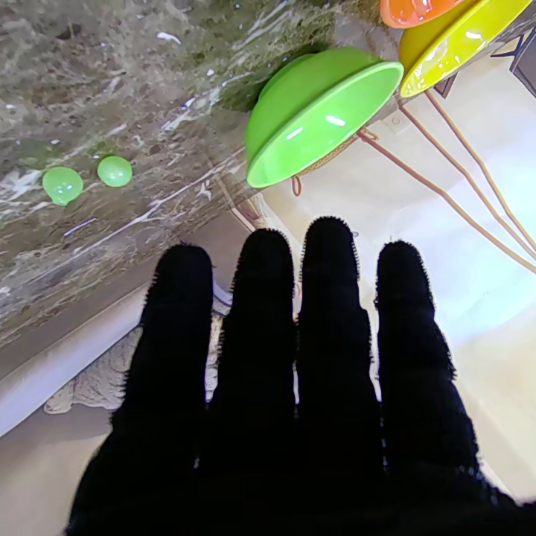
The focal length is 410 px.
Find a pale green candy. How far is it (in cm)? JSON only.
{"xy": [60, 179], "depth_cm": 22.8}
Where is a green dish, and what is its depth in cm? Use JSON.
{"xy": [325, 94], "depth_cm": 25.9}
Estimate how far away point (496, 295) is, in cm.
75.2
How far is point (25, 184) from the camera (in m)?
0.227
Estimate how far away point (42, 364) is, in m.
0.477
